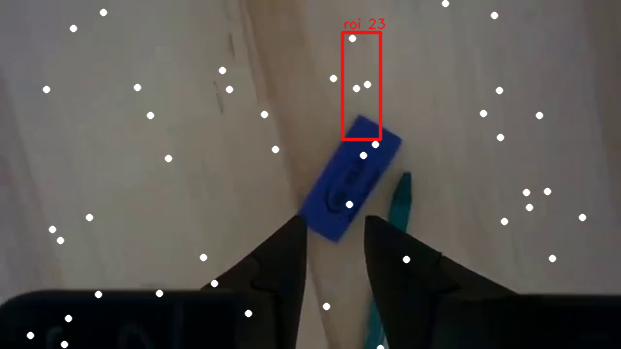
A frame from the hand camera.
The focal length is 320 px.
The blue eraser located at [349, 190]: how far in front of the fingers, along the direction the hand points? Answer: approx. 2.1cm
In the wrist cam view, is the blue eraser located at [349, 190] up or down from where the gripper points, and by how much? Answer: up 0.7cm
